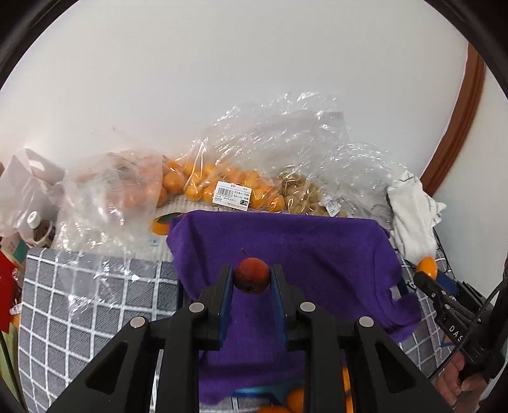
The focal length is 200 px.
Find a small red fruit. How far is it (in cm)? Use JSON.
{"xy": [251, 275], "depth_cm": 11.1}
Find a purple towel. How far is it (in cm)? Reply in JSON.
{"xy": [317, 254], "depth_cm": 27.7}
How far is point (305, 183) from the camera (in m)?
0.33
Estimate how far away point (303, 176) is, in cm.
34.0
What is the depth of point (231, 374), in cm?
15.3
